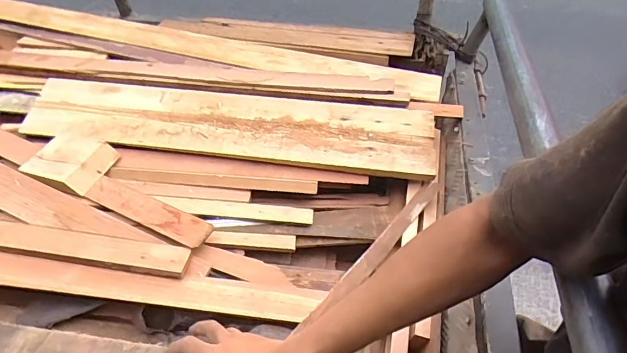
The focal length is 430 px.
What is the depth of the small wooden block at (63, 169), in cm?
71.1
